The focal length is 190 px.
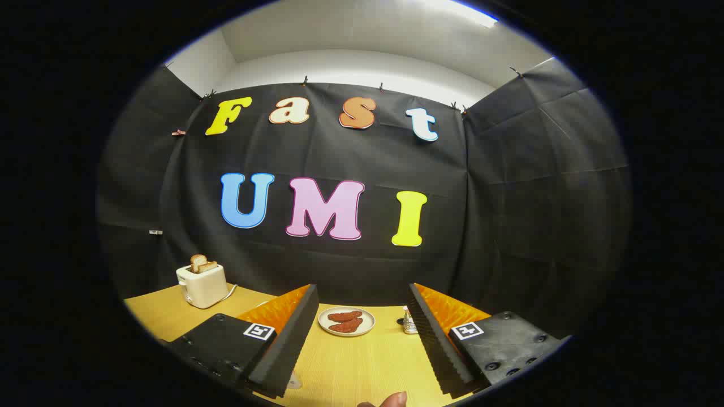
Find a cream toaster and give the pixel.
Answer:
(202, 284)

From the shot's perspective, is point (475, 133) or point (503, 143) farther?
point (475, 133)

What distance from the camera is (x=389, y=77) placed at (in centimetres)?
101.0

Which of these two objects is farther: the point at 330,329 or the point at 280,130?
the point at 280,130

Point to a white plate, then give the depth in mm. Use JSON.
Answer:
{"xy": [346, 321], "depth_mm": 530}

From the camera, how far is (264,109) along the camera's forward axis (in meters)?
0.809

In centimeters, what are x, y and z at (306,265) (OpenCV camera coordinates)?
(-27.5, 28.5, 77.8)

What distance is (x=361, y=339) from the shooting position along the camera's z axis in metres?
0.443

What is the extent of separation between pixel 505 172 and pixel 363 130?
2.505ft

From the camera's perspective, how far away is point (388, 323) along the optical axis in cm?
55.6

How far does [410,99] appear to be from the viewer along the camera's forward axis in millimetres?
971

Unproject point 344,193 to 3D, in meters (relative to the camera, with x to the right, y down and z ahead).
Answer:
(-0.103, -0.092, 0.831)

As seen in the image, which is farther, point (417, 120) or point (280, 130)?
point (417, 120)

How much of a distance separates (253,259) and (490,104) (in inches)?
64.66

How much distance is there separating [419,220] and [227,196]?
0.986m

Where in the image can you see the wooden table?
(350,367)

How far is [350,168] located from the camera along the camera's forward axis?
2.793ft

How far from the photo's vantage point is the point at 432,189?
2.960 feet

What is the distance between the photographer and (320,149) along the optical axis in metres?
0.839

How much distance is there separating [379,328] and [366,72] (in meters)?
1.694
